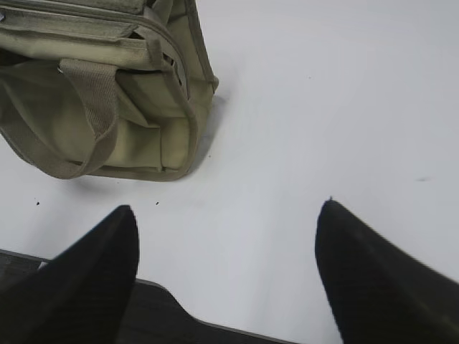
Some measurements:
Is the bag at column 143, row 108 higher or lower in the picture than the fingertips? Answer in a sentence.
In the picture, the bag at column 143, row 108 appears higher than the fingertips.
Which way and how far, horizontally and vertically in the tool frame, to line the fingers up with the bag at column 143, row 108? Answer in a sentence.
In gripper coordinates, pointing the fingers straight at the bag at column 143, row 108 calls for a shift of 0.080 m to the left and 0.027 m down.
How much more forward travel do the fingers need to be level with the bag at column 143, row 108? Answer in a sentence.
Measured along the approach axis, the fingertips are short of the bag at column 143, row 108 by 0.245 m.
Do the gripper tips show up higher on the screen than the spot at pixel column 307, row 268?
Yes.
